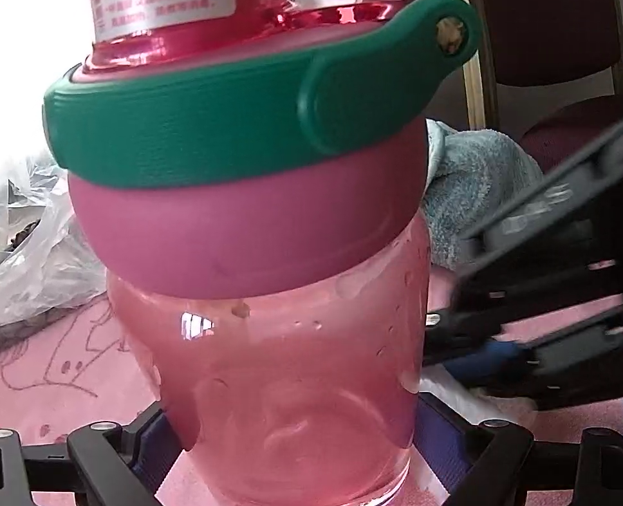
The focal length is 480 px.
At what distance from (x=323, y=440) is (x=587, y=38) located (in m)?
0.621

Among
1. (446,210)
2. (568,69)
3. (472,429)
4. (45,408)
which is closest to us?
(472,429)

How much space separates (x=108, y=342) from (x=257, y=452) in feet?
0.578

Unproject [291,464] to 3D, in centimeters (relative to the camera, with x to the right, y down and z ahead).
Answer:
(-0.4, 4.9, 10.2)

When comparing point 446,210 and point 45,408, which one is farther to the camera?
point 446,210

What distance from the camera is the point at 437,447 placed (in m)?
0.110

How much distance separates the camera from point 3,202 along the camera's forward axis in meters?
0.272

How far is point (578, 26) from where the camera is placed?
18.95 inches

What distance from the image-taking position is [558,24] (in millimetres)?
461

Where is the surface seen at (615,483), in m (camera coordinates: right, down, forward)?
(0.061, 0.044, 0.072)

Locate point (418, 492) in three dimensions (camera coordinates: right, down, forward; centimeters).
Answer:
(4.0, 8.8, 15.7)

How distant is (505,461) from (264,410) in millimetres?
49

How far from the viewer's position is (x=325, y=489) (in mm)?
109

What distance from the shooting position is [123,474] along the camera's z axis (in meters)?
0.076

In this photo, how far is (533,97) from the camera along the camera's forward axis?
0.475 metres

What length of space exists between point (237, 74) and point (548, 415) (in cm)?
18.4

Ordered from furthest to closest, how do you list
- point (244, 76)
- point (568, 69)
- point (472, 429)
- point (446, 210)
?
point (568, 69), point (446, 210), point (472, 429), point (244, 76)

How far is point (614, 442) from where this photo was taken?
0.078 meters

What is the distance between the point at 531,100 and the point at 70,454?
53.7cm

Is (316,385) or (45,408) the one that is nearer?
(316,385)

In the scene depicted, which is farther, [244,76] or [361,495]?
[361,495]

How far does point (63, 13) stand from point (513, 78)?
0.508 m

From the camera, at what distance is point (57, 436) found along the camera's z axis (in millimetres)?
193
